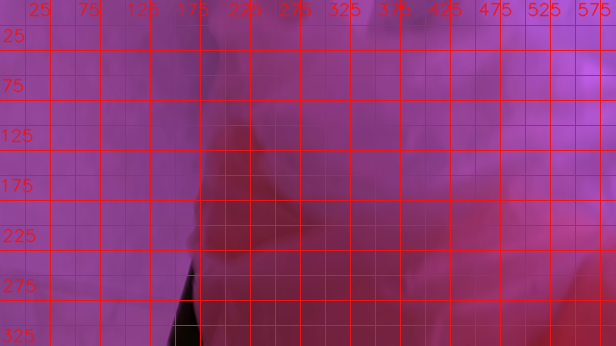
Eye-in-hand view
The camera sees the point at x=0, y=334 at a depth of 348 mm.
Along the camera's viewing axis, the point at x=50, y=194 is 329 mm out.
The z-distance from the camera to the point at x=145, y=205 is 346 mm.
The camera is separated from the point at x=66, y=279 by 348 mm.
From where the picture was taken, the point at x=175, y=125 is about 335 mm away.
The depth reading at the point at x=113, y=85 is 319 mm.
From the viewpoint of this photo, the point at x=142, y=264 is 358 mm away.
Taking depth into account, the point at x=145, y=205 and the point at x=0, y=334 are 125 mm apart.
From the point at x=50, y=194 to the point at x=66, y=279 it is 56 mm.
